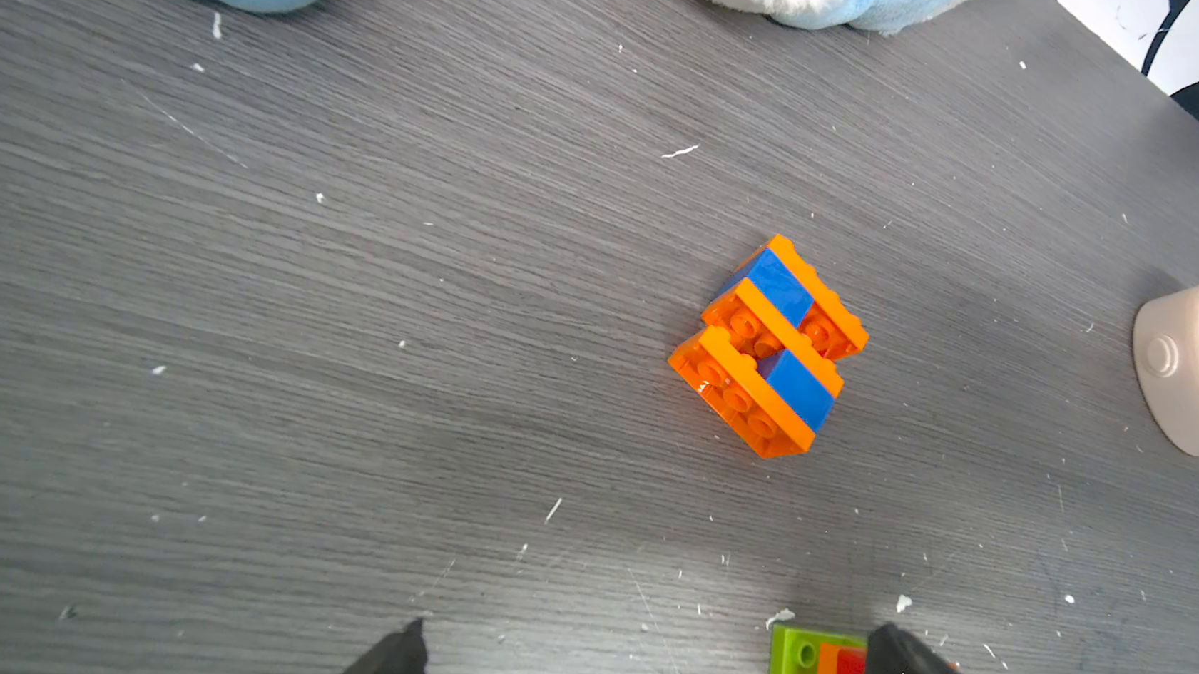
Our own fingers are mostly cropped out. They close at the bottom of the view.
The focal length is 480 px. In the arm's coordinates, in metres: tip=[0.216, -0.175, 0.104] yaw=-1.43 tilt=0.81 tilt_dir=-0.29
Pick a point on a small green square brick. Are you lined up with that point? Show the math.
Small green square brick: at (794, 657)
Where the gripper would land if it went straight down: (535, 598)
Offset right in the image ~ 0.106 m
Offset up in the image ~ -0.026 m
Image right, in the arm's axes = (cos(yaw), sin(yaw)) = (cos(-1.43), sin(-1.43)) = (0.140, -0.990)
Image up, in the arm's axes = (-sin(yaw), cos(yaw)) = (0.990, 0.140)
Move = offset right * image right + offset up * image up = 0.106 * (0.140, -0.990) + (-0.026) * (0.990, 0.140) = (-0.011, -0.109) m
Goal = tip + move = (0.216, -0.175) + (-0.011, -0.109) = (0.205, -0.284) m
Length of the move = sqrt((-0.011)**2 + (-0.109)**2) = 0.110 m
Lined up (within 0.02 m)? 0.110 >= 0.02, so no
